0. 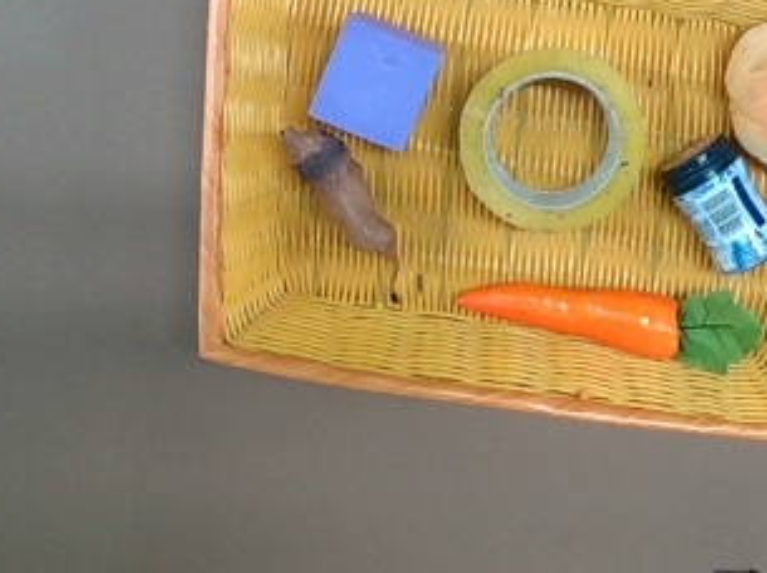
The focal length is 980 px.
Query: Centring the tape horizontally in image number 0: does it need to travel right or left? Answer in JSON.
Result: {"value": "left"}
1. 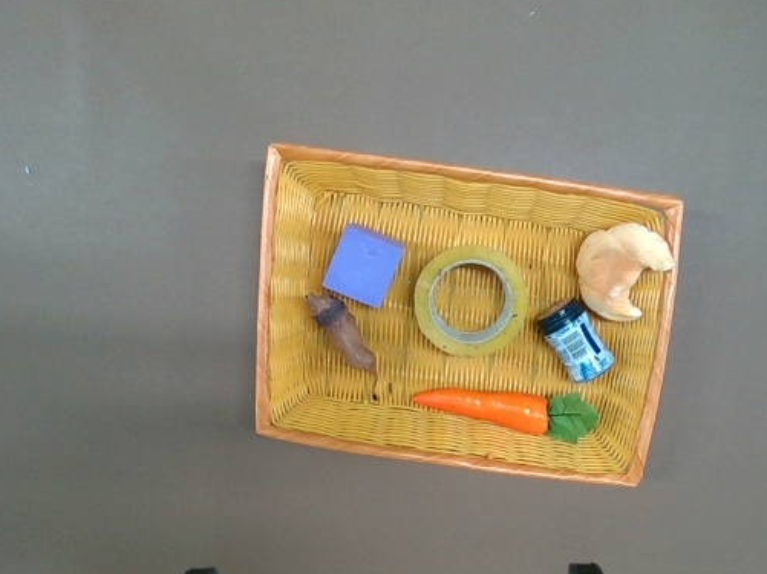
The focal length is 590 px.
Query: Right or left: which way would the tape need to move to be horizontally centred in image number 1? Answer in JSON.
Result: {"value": "left"}
